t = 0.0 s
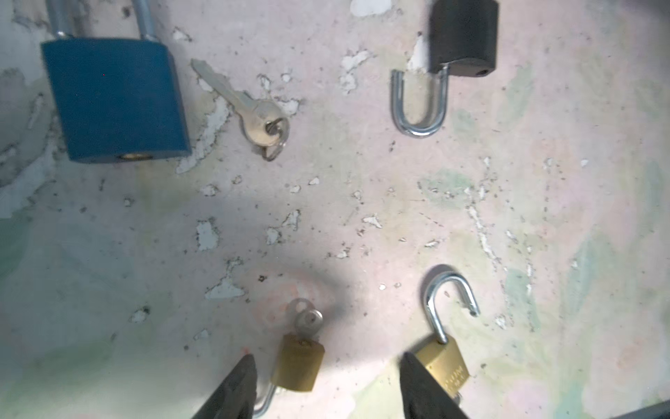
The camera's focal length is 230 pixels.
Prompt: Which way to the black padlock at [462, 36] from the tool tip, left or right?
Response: Right.

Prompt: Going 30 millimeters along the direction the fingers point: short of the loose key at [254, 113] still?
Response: Yep.

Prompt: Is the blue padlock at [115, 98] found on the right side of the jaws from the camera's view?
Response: Nope.

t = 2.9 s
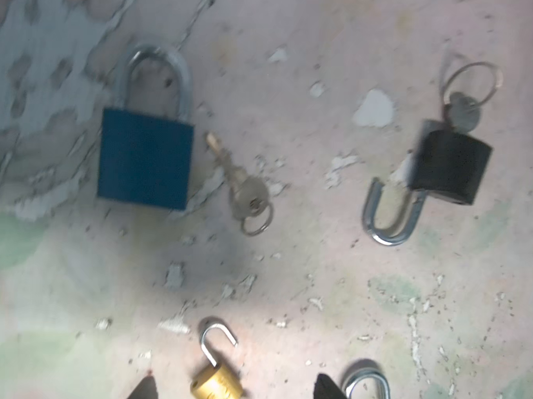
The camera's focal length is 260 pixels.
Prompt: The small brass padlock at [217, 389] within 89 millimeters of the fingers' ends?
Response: Yep.

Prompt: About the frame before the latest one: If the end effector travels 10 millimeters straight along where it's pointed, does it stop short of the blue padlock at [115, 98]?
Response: Yep.

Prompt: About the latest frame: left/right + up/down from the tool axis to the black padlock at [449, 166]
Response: Right by 108 millimeters; up by 58 millimeters.

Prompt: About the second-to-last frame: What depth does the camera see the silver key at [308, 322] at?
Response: ~118 millimeters.

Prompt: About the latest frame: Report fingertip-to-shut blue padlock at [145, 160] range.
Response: ~88 millimeters.

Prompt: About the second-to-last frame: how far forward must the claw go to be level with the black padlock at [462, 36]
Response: ~72 millimeters.

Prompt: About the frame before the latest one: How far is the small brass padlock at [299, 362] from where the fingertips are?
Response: ~21 millimeters.

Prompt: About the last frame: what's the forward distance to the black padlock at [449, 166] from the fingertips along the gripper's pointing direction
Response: ~67 millimeters.

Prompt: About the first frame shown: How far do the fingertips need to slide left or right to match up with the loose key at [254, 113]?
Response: Left by 29 millimeters.

